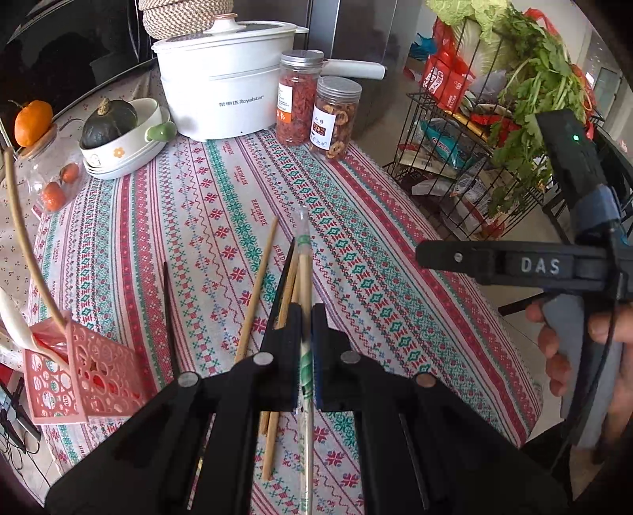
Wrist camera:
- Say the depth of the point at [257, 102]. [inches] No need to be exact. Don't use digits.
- Twelve inches.
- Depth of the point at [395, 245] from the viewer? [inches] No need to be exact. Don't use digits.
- Eleven inches.
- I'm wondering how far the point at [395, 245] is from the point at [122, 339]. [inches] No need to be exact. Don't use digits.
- Twelve inches.
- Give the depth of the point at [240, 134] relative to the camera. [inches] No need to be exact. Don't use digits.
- Thirteen inches.
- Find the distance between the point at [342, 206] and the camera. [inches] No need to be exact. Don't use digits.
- Twelve inches.
